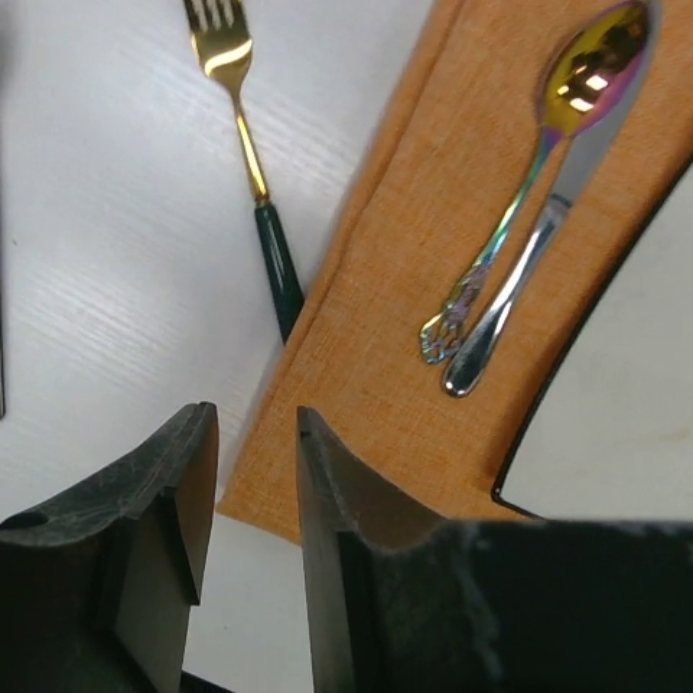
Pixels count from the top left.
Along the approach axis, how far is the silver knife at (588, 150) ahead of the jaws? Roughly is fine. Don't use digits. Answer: fifteen centimetres
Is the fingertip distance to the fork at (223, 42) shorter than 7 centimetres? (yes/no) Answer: no
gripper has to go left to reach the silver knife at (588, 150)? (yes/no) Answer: no
